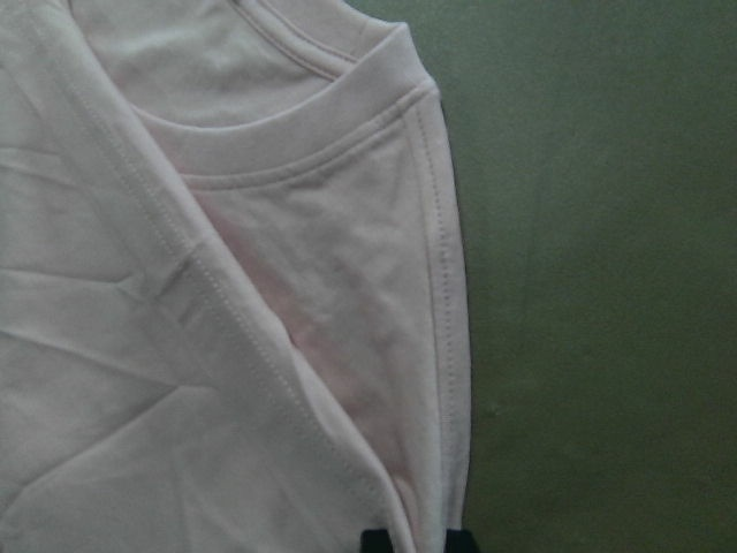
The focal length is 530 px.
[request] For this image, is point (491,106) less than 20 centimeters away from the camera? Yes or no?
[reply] Yes
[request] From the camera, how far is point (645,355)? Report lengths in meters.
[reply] In camera coordinates, point (645,355) has a depth of 0.144 meters.
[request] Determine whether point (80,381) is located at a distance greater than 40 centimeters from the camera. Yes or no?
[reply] No
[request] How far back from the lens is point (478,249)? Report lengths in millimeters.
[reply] In this image, the depth of point (478,249) is roughly 156 millimeters.
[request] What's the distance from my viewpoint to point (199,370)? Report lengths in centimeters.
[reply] Measured from the camera, point (199,370) is 16.8 centimeters away.
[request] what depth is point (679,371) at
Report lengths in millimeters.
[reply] The distance from the camera to point (679,371) is 142 millimeters.
